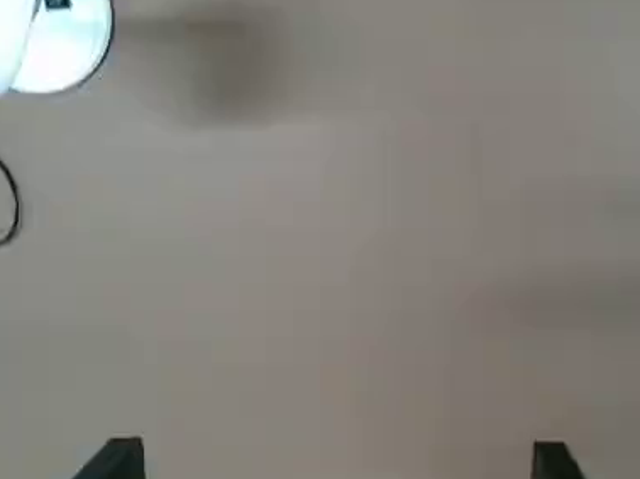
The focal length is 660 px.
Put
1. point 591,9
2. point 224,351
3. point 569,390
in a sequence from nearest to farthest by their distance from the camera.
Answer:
point 591,9 < point 569,390 < point 224,351

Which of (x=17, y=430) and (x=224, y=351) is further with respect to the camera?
(x=17, y=430)

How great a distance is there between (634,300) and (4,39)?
1.748ft

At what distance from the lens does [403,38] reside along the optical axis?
0.584 m

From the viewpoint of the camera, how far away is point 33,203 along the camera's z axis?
0.657m

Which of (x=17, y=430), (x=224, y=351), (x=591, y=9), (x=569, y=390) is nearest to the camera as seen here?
(x=591, y=9)

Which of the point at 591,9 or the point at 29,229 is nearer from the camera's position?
the point at 591,9

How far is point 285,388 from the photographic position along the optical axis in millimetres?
645

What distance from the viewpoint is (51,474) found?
0.696m

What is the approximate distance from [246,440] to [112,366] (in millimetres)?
152

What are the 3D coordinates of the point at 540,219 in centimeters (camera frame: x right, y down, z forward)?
(20.2, -1.9, 58.7)

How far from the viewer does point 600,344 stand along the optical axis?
1.948 feet

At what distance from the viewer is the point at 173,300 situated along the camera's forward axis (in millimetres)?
650

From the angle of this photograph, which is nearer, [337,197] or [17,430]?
[337,197]

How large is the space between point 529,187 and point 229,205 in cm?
27.8

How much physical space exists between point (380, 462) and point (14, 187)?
1.458ft

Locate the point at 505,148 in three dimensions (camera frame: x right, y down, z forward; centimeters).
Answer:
(16.8, -8.3, 58.3)

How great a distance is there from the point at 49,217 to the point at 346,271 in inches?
11.48

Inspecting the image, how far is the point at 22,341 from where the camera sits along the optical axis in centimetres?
67.9

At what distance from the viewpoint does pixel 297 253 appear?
62.5 cm

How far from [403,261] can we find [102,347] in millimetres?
310

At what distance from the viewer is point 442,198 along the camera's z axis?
0.598 m

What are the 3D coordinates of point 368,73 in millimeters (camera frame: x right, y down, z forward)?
(44, -150, 592)
